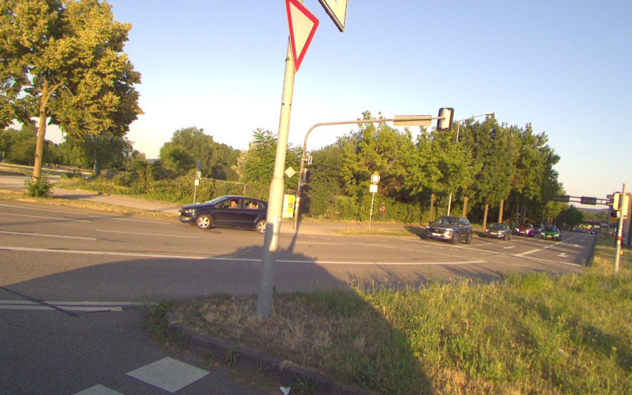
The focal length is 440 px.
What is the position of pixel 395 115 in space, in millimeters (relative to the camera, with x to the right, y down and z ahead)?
(3616, -3575, 20155)

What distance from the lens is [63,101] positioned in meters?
18.6

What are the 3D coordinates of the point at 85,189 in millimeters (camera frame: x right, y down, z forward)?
(-14837, -512, 27369)

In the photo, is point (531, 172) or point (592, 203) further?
point (592, 203)

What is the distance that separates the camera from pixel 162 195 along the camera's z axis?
30.1 meters

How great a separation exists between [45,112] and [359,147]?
23603 millimetres

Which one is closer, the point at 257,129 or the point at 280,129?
the point at 280,129

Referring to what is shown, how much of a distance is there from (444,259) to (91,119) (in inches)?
626

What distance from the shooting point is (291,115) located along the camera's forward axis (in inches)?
192

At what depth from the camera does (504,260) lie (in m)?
19.3

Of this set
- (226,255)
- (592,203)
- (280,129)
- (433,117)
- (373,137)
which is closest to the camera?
(280,129)

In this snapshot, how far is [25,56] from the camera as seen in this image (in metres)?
17.4

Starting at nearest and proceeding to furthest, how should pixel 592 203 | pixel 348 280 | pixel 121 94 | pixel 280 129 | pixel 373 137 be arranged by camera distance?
pixel 280 129 < pixel 348 280 < pixel 121 94 < pixel 373 137 < pixel 592 203

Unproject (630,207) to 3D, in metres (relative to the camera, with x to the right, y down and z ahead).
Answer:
(12.30, 0.38, 17.90)

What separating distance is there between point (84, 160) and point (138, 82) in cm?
3068

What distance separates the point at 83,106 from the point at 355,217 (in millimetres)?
22141

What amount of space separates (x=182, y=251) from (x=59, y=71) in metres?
12.0

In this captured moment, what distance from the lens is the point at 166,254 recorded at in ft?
31.1

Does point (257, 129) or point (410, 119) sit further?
point (257, 129)

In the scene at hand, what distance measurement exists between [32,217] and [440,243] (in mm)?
20955

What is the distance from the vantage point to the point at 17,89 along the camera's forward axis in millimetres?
19341

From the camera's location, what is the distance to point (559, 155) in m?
56.5

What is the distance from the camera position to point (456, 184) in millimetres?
36515
